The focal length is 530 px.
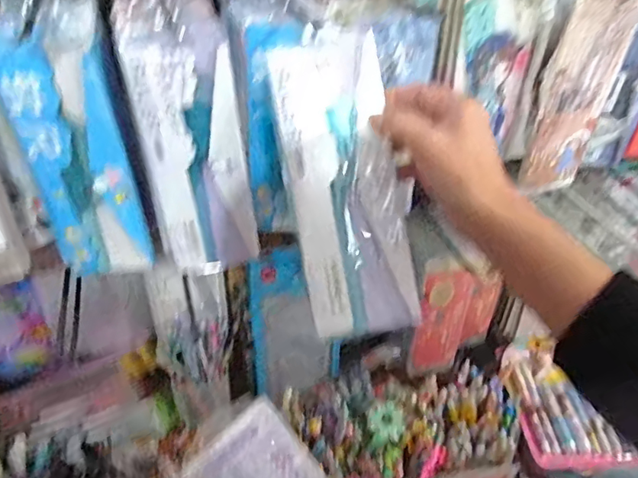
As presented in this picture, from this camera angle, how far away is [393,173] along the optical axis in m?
0.397

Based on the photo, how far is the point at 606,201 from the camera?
730 mm

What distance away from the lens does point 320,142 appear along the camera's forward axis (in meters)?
0.392

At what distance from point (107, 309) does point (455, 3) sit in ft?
1.927

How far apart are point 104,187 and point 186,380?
354 millimetres

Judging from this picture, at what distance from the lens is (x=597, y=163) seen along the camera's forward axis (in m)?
0.646

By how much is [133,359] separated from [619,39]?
0.681 m

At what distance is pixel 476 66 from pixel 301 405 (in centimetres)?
43.3

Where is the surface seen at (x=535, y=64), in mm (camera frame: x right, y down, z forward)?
(232, -187, 578)

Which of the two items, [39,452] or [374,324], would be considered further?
[39,452]

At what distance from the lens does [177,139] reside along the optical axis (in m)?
0.440

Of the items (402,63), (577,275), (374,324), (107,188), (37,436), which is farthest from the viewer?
(37,436)

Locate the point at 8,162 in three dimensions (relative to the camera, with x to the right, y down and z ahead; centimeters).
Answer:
(-27.3, -6.7, 47.2)

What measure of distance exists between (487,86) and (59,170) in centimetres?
39.8

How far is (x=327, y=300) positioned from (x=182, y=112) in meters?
0.189

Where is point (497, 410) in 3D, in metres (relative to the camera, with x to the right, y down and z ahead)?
(0.234, 0.226, 0.693)

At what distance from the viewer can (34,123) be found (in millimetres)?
419

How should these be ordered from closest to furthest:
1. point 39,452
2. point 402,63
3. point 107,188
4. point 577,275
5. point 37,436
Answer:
point 577,275
point 107,188
point 402,63
point 39,452
point 37,436

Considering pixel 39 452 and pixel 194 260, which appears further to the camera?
pixel 39 452

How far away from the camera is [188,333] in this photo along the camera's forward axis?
2.344 feet

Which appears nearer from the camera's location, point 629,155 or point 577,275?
point 577,275

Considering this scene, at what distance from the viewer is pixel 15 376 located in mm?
751

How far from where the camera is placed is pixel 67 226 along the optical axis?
48.2 centimetres
